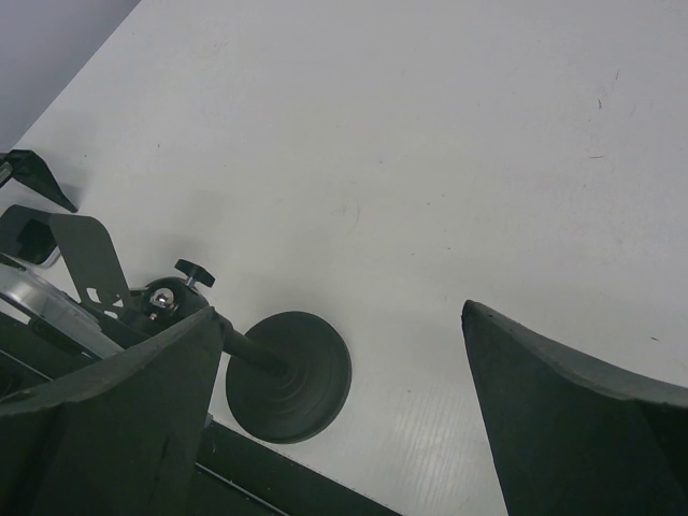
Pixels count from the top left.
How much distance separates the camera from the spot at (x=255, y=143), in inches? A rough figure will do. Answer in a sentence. The spot at (x=255, y=143) appears at a camera distance of 20 inches.
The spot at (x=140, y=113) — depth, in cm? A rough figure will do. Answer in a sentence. The spot at (x=140, y=113) has a depth from the camera of 62 centimeters.
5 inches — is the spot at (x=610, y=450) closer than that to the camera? yes
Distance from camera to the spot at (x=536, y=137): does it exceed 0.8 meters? no
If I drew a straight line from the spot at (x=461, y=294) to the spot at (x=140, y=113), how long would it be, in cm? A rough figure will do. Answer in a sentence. Measured in 3D, the distance from the spot at (x=461, y=294) to the spot at (x=140, y=113) is 54 centimeters.
